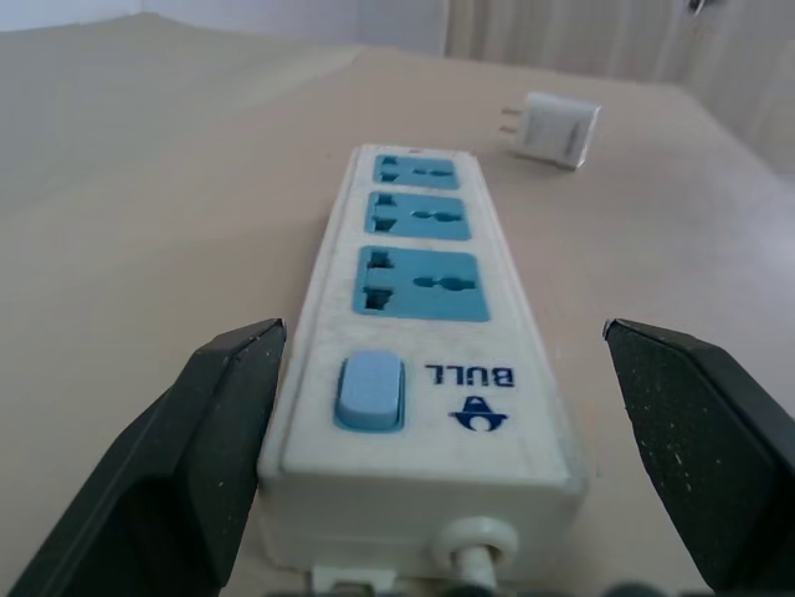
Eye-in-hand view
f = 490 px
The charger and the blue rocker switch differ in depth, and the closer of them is the blue rocker switch.
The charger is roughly 4.8 cm across.
